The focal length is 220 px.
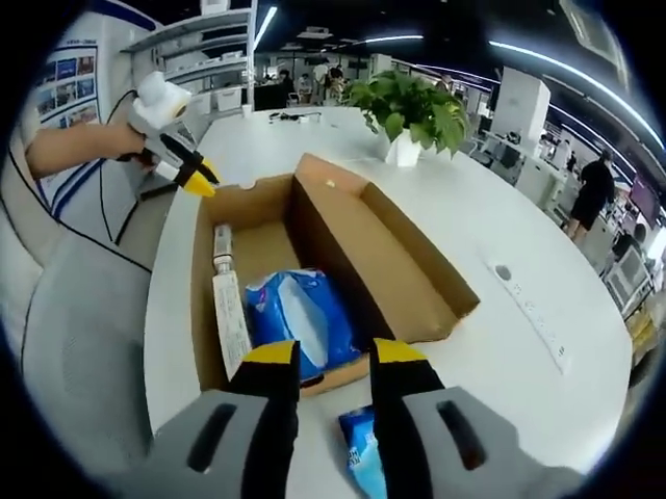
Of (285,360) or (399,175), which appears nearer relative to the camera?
(285,360)

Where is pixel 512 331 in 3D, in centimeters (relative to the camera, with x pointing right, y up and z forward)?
(27.9, -13.4, 23.8)

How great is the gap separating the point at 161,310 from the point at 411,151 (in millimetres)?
707

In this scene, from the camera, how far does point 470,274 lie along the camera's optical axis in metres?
0.322

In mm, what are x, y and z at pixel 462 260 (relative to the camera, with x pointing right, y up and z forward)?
(231, -27, 346)

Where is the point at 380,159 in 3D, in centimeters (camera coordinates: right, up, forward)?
(14.8, 27.6, 65.4)

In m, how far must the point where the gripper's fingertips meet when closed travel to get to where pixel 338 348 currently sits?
0.060

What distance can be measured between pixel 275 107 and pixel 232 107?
2.309 ft

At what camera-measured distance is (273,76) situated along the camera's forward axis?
14.745 feet

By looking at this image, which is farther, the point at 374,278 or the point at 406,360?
the point at 374,278

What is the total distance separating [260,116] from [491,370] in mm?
1533

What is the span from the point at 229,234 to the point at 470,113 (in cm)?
612.4

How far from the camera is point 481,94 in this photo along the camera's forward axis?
347.7 cm

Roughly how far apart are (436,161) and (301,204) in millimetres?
642

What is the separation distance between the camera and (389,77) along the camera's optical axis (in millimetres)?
429

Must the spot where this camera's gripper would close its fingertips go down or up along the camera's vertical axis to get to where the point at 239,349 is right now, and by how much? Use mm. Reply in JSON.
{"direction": "down", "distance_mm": 33}

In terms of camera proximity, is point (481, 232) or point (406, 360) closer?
point (406, 360)

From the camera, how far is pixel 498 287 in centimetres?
30.2

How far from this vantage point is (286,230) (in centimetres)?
36.6

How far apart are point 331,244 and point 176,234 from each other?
320 mm

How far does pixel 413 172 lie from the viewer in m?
0.608

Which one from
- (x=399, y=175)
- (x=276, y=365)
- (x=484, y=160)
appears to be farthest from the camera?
(x=484, y=160)

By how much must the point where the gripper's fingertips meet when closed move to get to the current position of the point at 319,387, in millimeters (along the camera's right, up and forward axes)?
(-22, -57, 20)

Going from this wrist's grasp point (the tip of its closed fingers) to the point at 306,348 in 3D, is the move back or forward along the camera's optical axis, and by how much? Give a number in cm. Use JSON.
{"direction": "forward", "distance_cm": 4.6}

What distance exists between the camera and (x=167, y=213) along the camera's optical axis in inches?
64.20

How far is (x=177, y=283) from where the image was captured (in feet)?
0.881

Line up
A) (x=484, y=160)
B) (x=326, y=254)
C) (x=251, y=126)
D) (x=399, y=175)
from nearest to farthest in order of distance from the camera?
(x=326, y=254) < (x=399, y=175) < (x=251, y=126) < (x=484, y=160)
